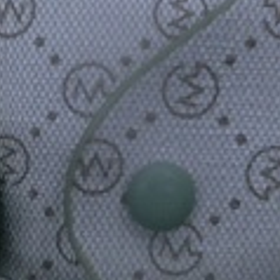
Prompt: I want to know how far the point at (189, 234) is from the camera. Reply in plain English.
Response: In camera coordinates, the point at (189, 234) has a depth of 8 centimetres.

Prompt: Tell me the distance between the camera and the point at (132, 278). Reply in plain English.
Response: Along the camera's viewing axis, the point at (132, 278) is 8 centimetres out.

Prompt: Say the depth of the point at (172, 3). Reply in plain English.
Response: In camera coordinates, the point at (172, 3) has a depth of 7 centimetres.

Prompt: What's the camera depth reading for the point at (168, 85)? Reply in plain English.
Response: The distance between the lens and the point at (168, 85) is 7 centimetres.

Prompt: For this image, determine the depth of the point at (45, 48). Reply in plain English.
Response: The point at (45, 48) has a depth from the camera of 7 centimetres.

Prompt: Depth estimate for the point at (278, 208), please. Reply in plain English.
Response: The point at (278, 208) is at a depth of 8 centimetres.

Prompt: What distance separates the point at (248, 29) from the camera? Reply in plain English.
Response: The distance between the lens and the point at (248, 29) is 7 centimetres.

